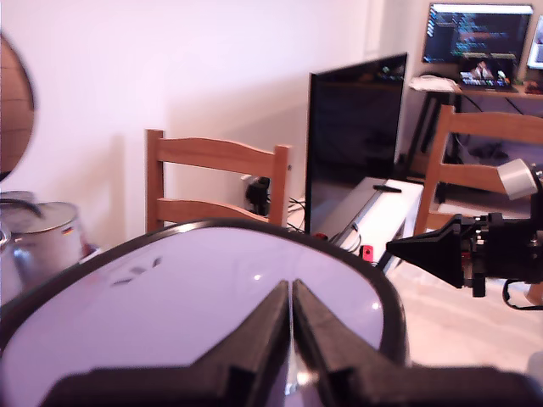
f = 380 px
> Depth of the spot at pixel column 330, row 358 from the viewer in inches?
3.2 inches.
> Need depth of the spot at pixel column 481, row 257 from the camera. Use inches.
17.3 inches.
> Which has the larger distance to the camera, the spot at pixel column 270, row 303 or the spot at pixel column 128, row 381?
The spot at pixel column 270, row 303.
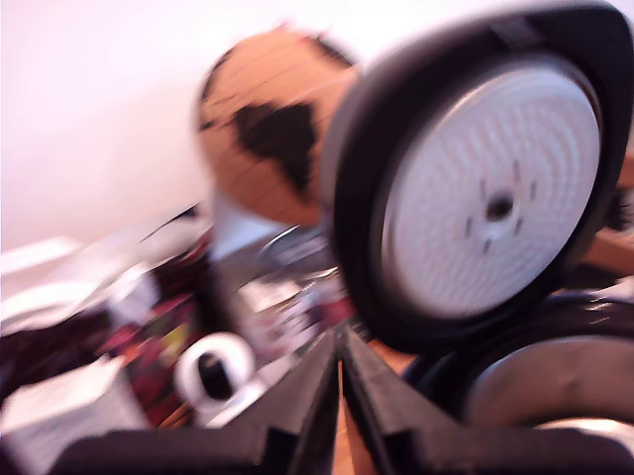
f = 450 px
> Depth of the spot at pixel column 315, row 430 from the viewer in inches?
3.5 inches.
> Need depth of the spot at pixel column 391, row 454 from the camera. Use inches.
2.7 inches.
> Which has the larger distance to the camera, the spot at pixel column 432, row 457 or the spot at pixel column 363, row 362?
The spot at pixel column 363, row 362.
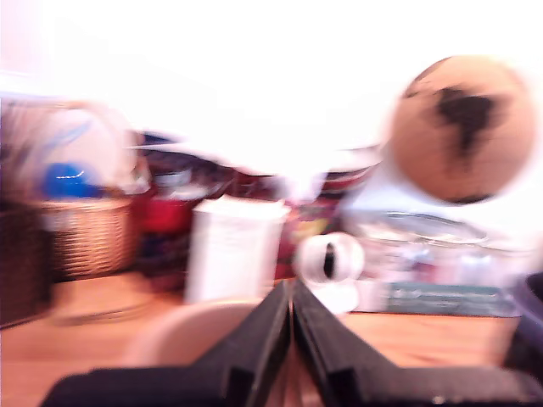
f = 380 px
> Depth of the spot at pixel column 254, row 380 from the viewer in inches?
2.9 inches.
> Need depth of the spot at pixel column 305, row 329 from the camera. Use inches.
3.9 inches.
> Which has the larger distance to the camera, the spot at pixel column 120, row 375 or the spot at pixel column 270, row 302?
The spot at pixel column 270, row 302.
